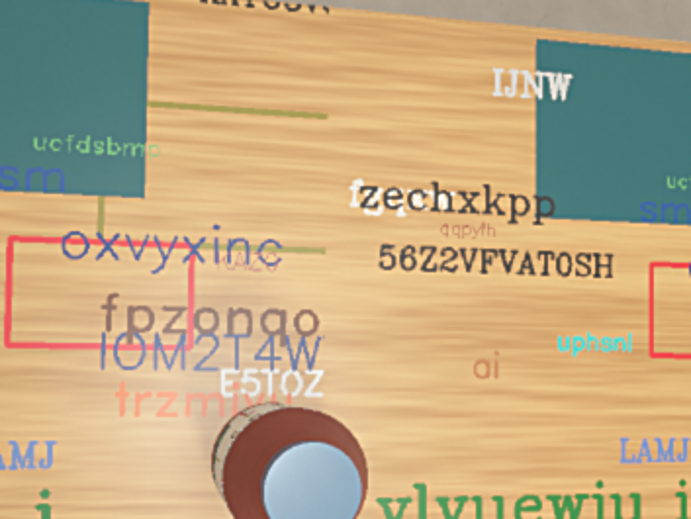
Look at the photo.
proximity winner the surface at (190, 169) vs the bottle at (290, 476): bottle at (290, 476)
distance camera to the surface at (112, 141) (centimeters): 46
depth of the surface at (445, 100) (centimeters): 49
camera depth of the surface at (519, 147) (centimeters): 49
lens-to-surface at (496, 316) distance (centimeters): 48
